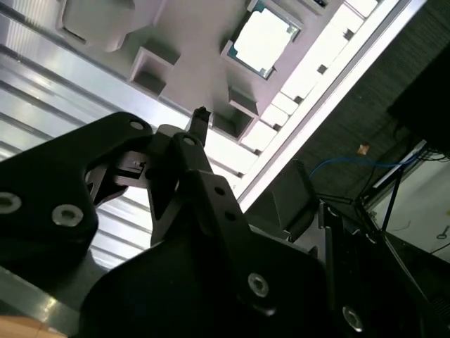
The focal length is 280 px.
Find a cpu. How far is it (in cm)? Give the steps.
Location: (266, 39)
Endpoints: (243, 27), (281, 54)
Size in the image = √((281 - 243)² + (54 - 27)²) = 47 px
Physical size ≈ 4.4 cm
Depth = focal length × physical size / size in the image = 280 × 4.4 / 47 = 26.2 cm
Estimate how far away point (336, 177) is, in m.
1.274
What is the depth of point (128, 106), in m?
0.318
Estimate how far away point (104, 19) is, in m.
0.142
